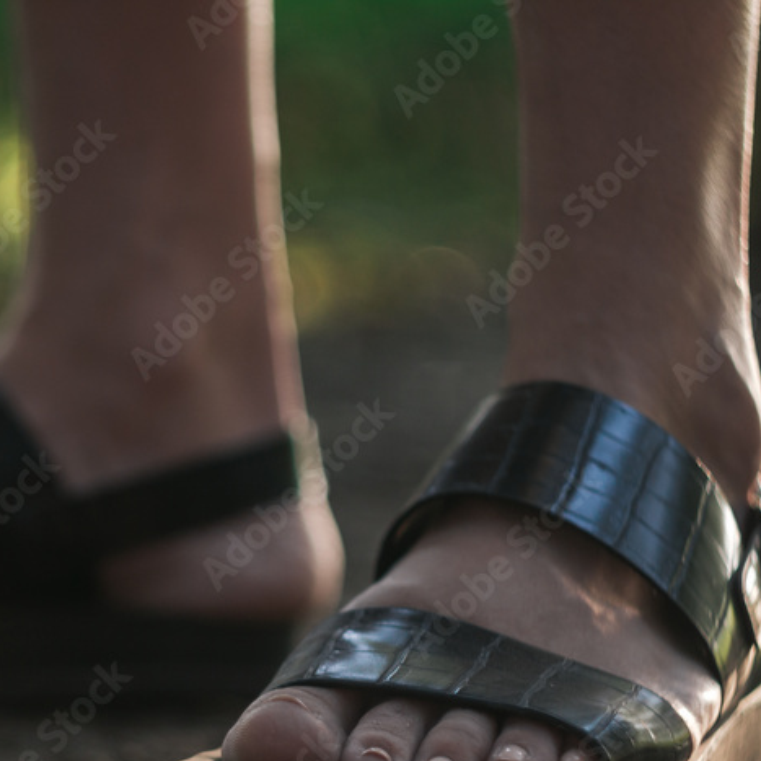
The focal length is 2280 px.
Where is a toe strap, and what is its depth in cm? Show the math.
Pixel: (494, 683)
Opposite edges: (308, 634), (693, 739)
Apparent size = sqrt((693 - 308)**2 + (739 - 634)**2) = 399 px
Real size ~ 9.1 cm
Distance = focal length * real size / apparent size = 2280 * 9.1 / 399 = 52.0 cm
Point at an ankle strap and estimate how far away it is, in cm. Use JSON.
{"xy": [624, 509], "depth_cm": 53.8}
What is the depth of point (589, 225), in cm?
55.5
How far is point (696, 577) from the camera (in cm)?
53.9
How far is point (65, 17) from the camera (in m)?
0.677
